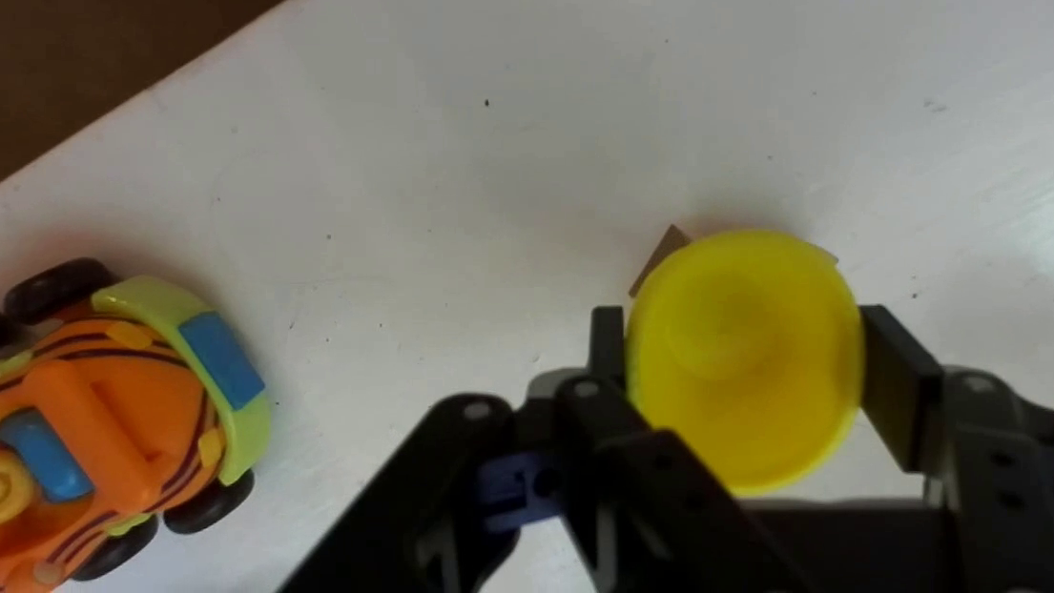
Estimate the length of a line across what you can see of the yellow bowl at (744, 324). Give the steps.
Real size ~ 5.7 cm
Opposite edges: (655, 267), (847, 429)
Size in the image = sqrt((847 - 655)**2 + (429 - 267)**2) = 251 px
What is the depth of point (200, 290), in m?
0.241
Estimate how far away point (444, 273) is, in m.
0.236
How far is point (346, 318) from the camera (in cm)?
24.2
